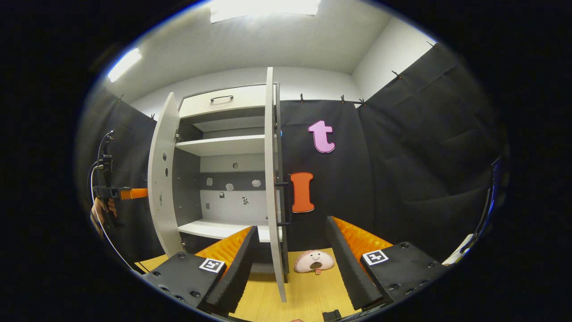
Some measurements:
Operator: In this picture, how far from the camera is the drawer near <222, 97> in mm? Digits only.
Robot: 366
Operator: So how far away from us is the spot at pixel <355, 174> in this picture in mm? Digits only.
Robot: 584
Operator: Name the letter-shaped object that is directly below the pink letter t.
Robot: The orange letter I
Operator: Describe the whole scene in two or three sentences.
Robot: A pale cabinet stands with its doors open, showing mostly empty shelves and a drawer at the top. Black fabric hangs behind it and to the right, with a pink letter t and an orange letter I on it. Black and orange gripper fingers reach in from the bottom, near a soft-looking pink object on a yellow wood-like surface.
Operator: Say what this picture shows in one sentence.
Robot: A wide-angle view past two gripper fingers shows an open, pale cabinet with shelves in front of black curtains.
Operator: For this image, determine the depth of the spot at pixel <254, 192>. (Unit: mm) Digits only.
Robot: 512
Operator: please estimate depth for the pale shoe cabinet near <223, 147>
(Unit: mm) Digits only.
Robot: 411
